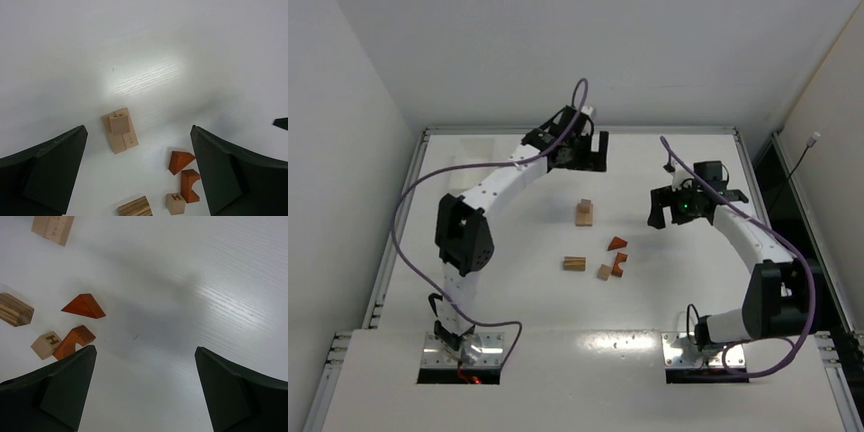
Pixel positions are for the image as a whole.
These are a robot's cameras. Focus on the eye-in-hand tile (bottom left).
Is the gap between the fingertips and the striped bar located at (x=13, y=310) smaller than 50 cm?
Yes
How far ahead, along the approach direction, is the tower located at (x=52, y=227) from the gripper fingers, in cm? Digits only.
18.7
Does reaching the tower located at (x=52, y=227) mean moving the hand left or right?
left
